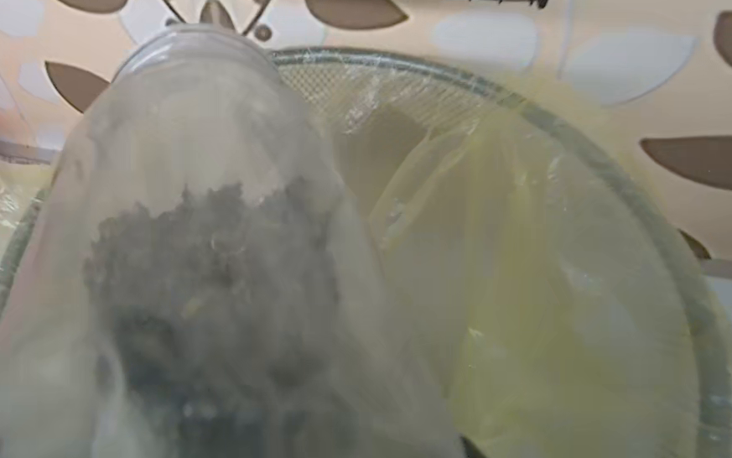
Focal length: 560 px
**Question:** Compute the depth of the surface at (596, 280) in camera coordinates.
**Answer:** Its depth is about 0.252m.

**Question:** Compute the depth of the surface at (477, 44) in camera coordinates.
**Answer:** Its depth is about 0.483m.

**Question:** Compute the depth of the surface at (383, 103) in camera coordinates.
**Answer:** Its depth is about 0.308m.

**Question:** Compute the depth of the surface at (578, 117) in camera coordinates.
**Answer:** Its depth is about 0.279m.

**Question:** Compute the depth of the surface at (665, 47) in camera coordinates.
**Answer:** Its depth is about 0.471m.

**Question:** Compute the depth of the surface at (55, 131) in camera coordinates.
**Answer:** Its depth is about 0.629m.

